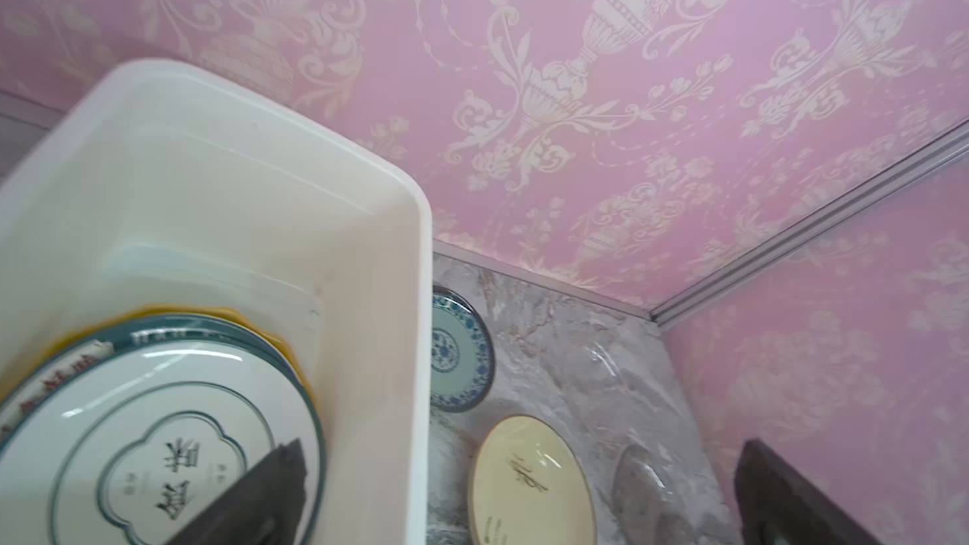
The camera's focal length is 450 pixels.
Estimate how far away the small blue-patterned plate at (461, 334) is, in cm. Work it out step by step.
True span ≈ 13.5 cm
Opposite edges: (462, 411), (463, 299)
Span in the image = √((463 − 462)² + (411 − 299)²) = 112 px
Distance = focal length × true span / span in the image = 450 × 13.5 / 112 = 54.2 cm
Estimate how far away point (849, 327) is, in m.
0.759
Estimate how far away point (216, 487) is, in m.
0.296
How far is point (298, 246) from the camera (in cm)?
43.2
